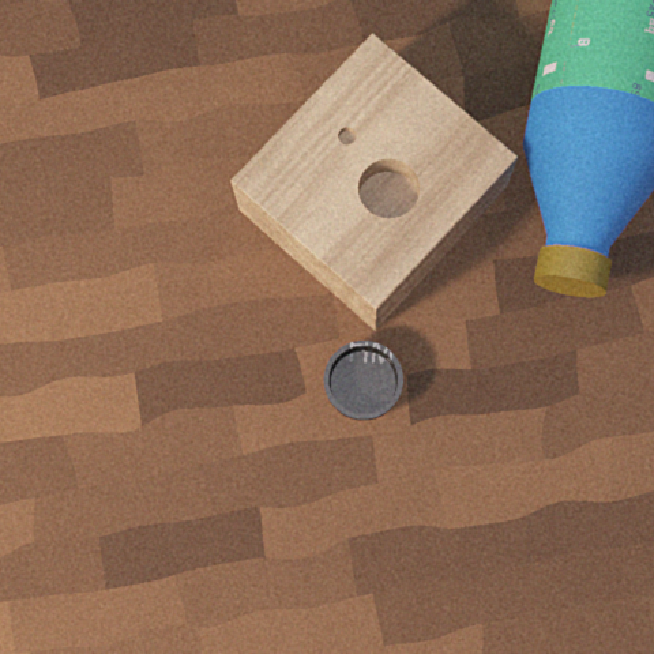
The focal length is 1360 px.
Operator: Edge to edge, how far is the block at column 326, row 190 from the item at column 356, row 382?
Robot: 7 mm
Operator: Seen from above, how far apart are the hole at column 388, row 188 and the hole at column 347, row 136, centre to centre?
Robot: 28 mm
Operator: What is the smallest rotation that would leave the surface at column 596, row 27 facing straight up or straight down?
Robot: 24 degrees
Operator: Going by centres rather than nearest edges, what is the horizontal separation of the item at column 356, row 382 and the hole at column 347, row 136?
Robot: 96 mm
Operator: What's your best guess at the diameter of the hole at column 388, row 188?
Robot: 25 mm
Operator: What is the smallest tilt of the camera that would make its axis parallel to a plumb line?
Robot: 11 degrees
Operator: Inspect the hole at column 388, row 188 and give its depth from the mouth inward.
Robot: 17 mm
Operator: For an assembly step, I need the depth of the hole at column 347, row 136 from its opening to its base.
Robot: 5 mm
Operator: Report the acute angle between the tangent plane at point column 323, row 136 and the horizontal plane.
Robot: 0 degrees
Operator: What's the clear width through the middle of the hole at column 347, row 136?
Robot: 8 mm
